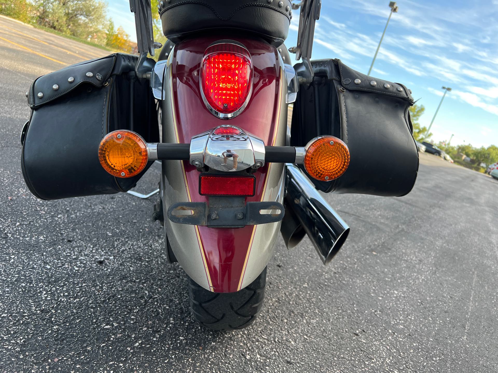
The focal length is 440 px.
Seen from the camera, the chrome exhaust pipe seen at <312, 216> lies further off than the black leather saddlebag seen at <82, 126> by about 15.2 centimeters.
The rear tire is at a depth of 84.6 centimeters.
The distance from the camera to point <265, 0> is 81.7 centimeters.
